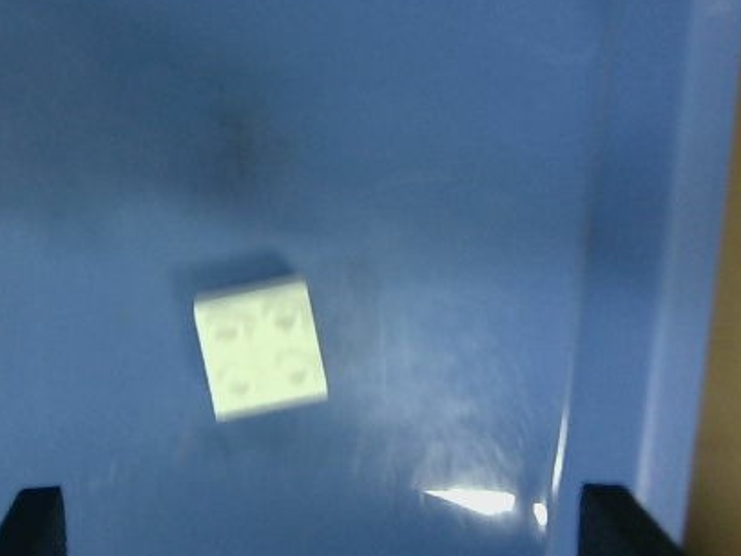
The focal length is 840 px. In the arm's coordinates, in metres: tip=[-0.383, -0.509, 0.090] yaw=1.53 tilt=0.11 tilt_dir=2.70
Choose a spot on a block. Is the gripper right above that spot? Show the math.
Block: pixel (261, 346)
Going straight down, the gripper lands at: (296, 403)
Offset right in the image: about -0.009 m
Offset up in the image: about 0.017 m
Image right, in the arm's axes = (cos(yaw), sin(yaw)) = (cos(1.53), sin(1.53)) = (0.041, 0.999)
Image up, in the arm's axes = (-sin(yaw), cos(yaw)) = (-0.999, 0.041)
Move = offset right * image right + offset up * image up = -0.009 * (0.041, 0.999) + 0.017 * (-0.999, 0.041) = (-0.017, -0.008) m
Goal = tip + move = (-0.383, -0.509) + (-0.017, -0.008) = (-0.400, -0.517) m
Distance to move = sqrt((-0.017)^2 + (-0.008)^2) = 0.019 m
Lined up (within 0.02 m)? 0.019 < 0.02, so yes
